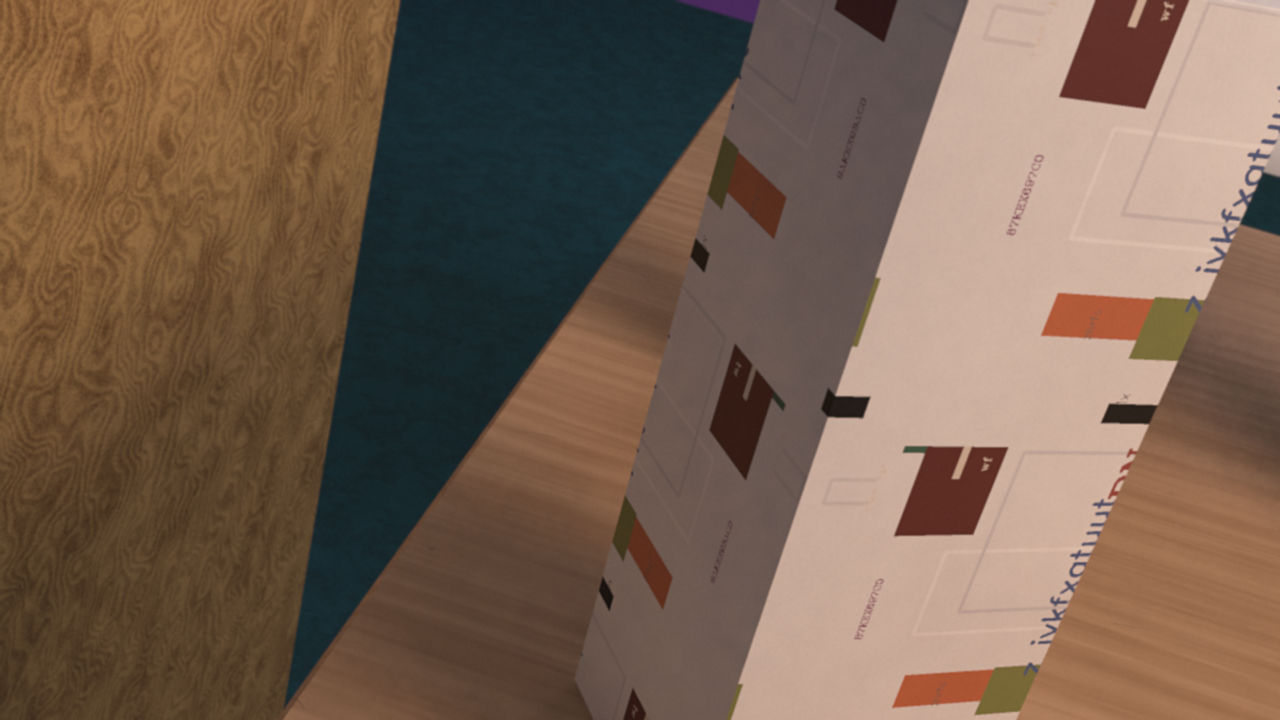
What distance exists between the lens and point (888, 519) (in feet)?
0.913

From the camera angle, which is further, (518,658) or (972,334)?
(518,658)

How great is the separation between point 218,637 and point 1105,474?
2.695ft

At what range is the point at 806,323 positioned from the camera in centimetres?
26.8

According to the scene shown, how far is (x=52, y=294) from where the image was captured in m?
0.639

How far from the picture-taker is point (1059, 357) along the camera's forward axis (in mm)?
273

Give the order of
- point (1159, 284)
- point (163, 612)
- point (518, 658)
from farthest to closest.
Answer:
point (163, 612) > point (518, 658) > point (1159, 284)

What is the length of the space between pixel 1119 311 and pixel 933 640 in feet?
0.256

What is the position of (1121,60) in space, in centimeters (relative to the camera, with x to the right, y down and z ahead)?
(8.0, -5.0, 24.3)

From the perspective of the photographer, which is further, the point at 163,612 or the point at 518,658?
the point at 163,612

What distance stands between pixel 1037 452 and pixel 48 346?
499 mm

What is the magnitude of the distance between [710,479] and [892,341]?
0.060m

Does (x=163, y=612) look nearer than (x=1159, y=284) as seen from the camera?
No

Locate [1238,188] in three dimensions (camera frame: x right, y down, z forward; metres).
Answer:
(0.109, -0.031, 0.267)

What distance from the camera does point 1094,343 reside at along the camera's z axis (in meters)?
0.274

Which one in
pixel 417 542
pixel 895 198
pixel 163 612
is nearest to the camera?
pixel 895 198

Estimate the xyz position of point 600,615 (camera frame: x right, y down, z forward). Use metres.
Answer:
(-0.009, 0.061, 0.349)

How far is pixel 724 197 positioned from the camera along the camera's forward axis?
29.9 cm

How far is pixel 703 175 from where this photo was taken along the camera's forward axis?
0.732m

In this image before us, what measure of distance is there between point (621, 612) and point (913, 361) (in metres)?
0.111

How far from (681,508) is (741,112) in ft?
0.276

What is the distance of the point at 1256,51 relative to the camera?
25.3 centimetres

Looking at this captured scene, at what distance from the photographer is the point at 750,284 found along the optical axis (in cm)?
28.8
